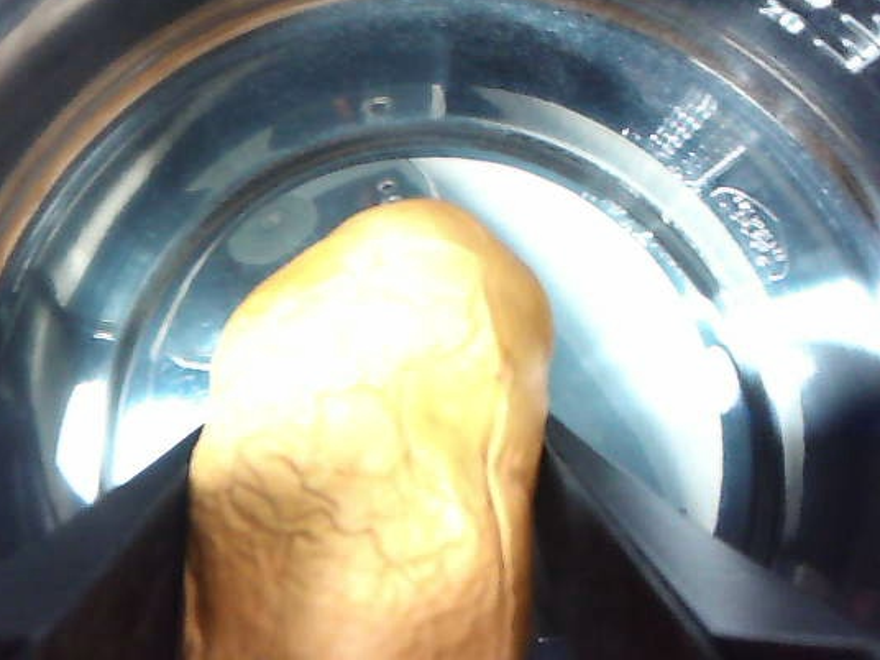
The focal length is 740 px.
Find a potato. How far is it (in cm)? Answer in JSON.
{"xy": [365, 458], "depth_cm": 8.6}
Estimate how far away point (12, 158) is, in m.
0.14
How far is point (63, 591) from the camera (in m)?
0.07
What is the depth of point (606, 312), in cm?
15.6
